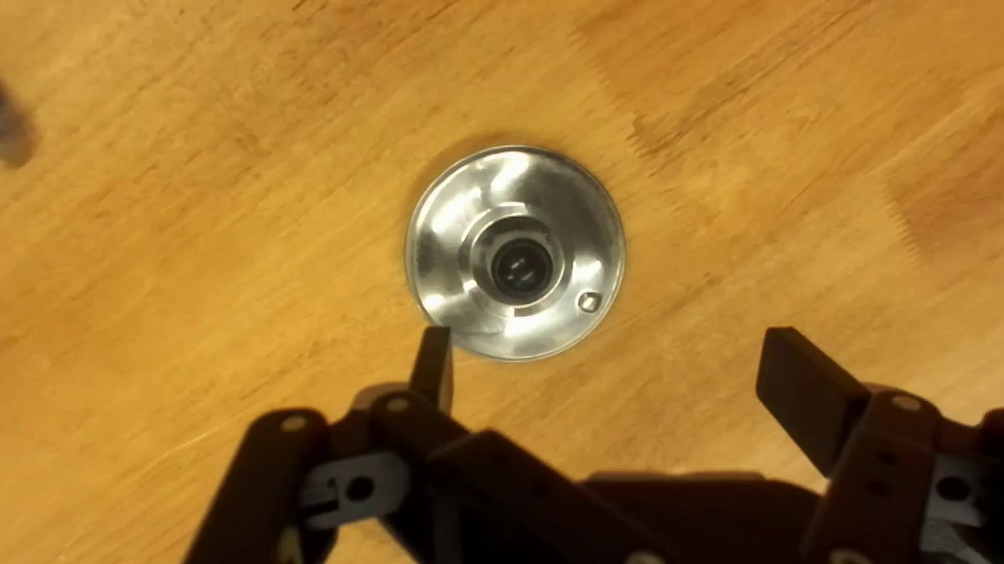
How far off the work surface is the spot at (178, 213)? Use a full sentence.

Measured up from the work surface, the spot at (178, 213) is at 0 millimetres.

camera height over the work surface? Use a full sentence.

The lens's height over the work surface is 249 millimetres.

